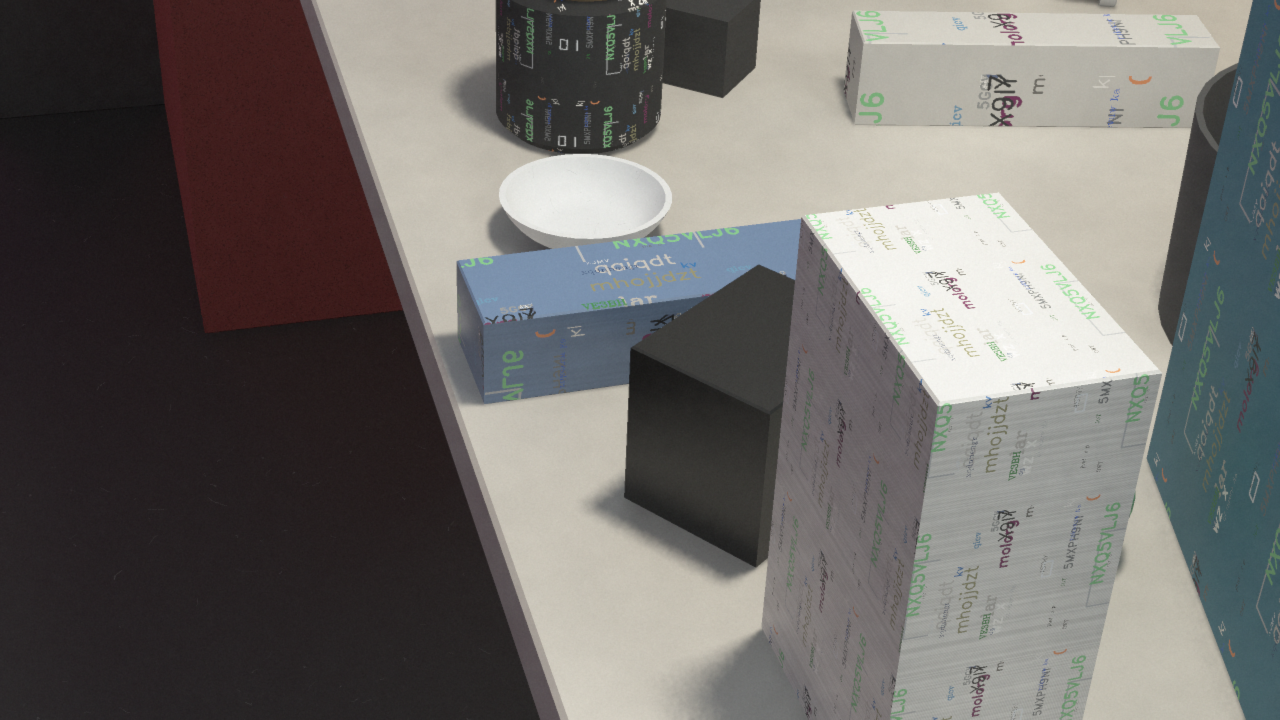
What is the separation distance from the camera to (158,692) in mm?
1889

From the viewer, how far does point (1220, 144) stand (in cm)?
66.8

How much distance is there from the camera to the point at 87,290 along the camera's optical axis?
2.49 metres

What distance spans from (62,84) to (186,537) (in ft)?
3.46

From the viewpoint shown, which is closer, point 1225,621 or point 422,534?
point 1225,621

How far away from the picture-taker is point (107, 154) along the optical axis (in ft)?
9.18

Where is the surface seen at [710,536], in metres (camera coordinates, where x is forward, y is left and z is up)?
(0.691, -0.025, -0.064)

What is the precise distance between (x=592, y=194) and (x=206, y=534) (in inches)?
51.60

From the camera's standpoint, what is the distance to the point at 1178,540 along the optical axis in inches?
27.68

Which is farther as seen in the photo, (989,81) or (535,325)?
(989,81)

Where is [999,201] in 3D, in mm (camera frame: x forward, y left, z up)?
(577, -108, 48)

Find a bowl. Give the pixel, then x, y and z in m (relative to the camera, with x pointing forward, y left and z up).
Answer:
(584, 200), at (0.890, 0.026, 0.074)

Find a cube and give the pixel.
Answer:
(710, 44)

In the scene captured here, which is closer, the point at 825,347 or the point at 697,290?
the point at 825,347

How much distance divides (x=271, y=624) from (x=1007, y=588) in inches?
60.50

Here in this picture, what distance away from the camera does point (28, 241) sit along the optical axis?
258.8 centimetres

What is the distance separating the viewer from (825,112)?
98.5 centimetres

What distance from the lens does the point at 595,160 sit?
893mm

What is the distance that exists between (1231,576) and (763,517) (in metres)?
0.16
